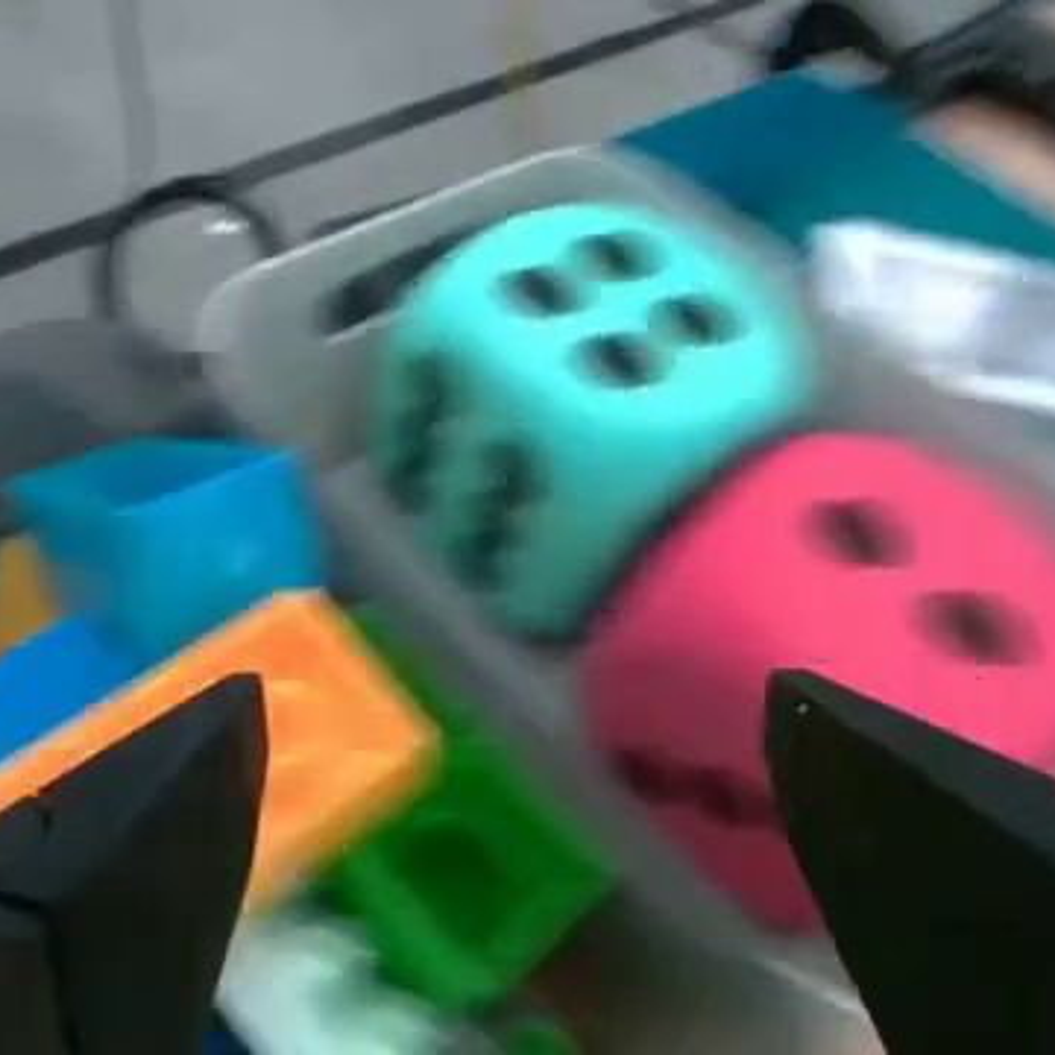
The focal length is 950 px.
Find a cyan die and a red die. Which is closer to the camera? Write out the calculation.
Cyan die: pixel (599, 341), depth: about 20.9 cm
Red die: pixel (860, 567), depth: about 18.2 cm
Comparison: 18.2 < 20.9
Closer to the camera: red die
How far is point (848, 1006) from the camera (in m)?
0.13
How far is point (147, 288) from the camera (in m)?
1.49
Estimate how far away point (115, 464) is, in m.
0.17
